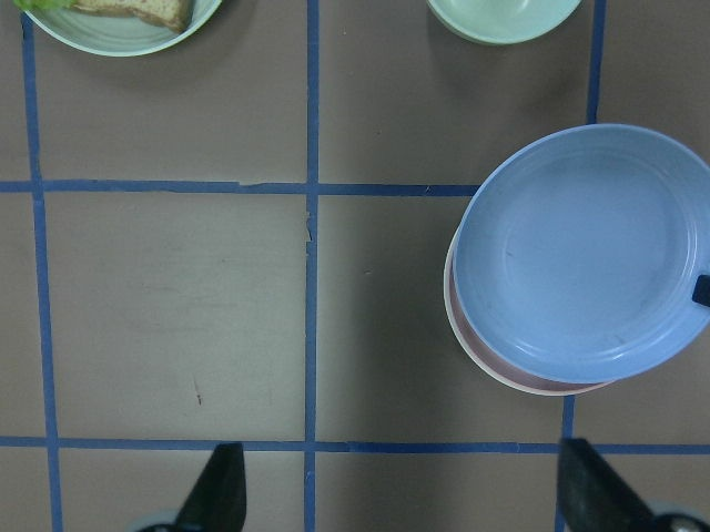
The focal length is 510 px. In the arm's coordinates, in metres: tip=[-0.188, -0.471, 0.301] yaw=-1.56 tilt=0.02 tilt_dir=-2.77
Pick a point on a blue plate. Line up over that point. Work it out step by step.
Blue plate: pixel (582, 249)
Spot straight below the gripper: (369, 288)
Error right in the image ≈ 0.167 m
Error up in the image ≈ 0.040 m
Image right, in the arm's axes = (cos(yaw), sin(yaw)) = (cos(-1.56), sin(-1.56)) = (0.011, -1.000)
Image up, in the arm's axes = (-sin(yaw), cos(yaw)) = (1.000, 0.011)
Move = error right · image right + error up · image up = 0.167 · (0.011, -1.000) + 0.040 · (1.000, 0.011) = (0.042, -0.167) m
New position = tip + move = (-0.188, -0.471) + (0.042, -0.167) = (-0.146, -0.638) m
Distance to move = √(0.042² + (-0.167)²) = 0.172 m
Lined up before the move (within 0.02 m)? 0.172 ≥ 0.02, so no
